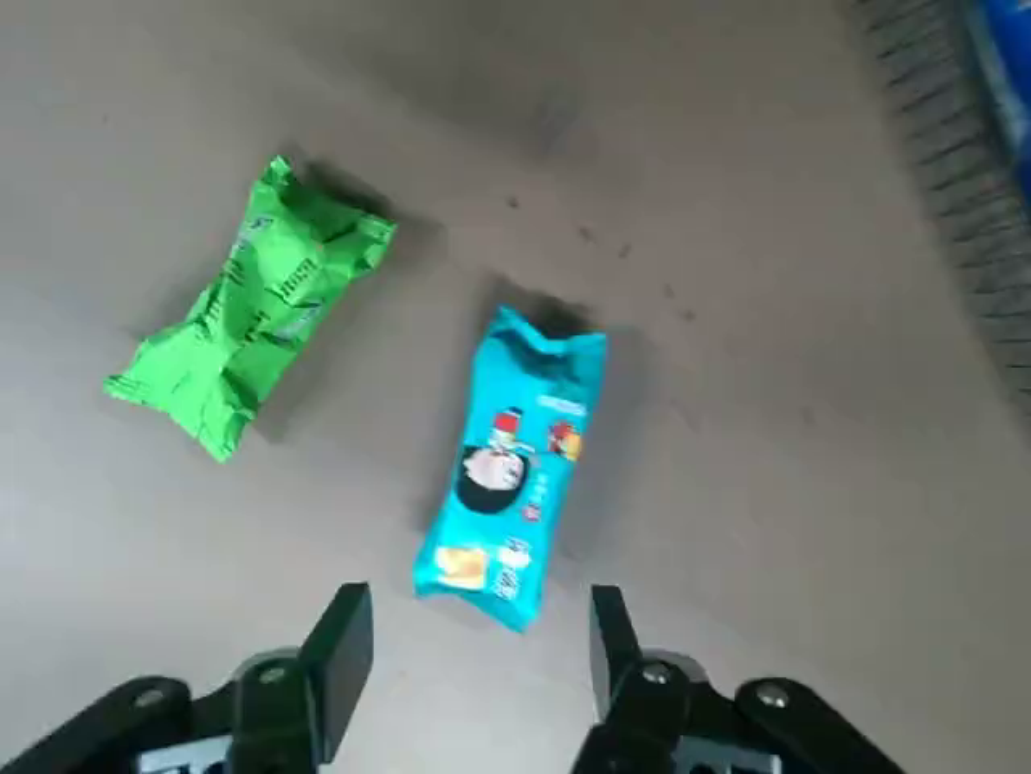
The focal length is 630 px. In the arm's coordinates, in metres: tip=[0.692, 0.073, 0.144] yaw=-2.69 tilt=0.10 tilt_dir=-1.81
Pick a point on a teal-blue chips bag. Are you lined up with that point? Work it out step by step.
Teal-blue chips bag: at (508, 470)
Going straight down, the gripper lands at: (482, 514)
Gap right in the image ≈ 0.010 m
Gap up in the image ≈ 0.018 m
Image right, in the arm's axes = (cos(yaw), sin(yaw)) = (cos(-2.69), sin(-2.69)) = (-0.900, -0.436)
Image up, in the arm's axes = (-sin(yaw), cos(yaw)) = (0.436, -0.900)
Move = gap right × image right + gap up × image up = 0.010 × (-0.900, -0.436) + 0.018 × (0.436, -0.900) = (-0.001, -0.021) m
Goal = tip + move = (0.692, 0.073) + (-0.001, -0.021) = (0.691, 0.052) m
Length of the move = √((-0.001)² + (-0.021)²) = 0.021 m
Lined up (within 0.02 m)? 0.021 ≥ 0.02, so no
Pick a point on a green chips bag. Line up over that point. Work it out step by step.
Green chips bag: at (252, 347)
Going straight down, the gripper lands at: (482, 514)
Gap right in the image ≈ -0.090 m
Gap up in the image ≈ 0.068 m
Image right, in the arm's axes = (cos(yaw), sin(yaw)) = (cos(-2.69), sin(-2.69)) = (-0.900, -0.436)
Image up, in the arm's axes = (-sin(yaw), cos(yaw)) = (0.436, -0.900)
Move = gap right × image right + gap up × image up = -0.090 × (-0.900, -0.436) + 0.068 × (0.436, -0.900) = (0.111, -0.022) m
Goal = tip + move = (0.692, 0.073) + (0.111, -0.022) = (0.803, 0.051) m
Length of the move = √(0.111² + (-0.022)²) = 0.113 m
Lined up before the move (within 0.02 m)? 0.113 ≥ 0.02, so no
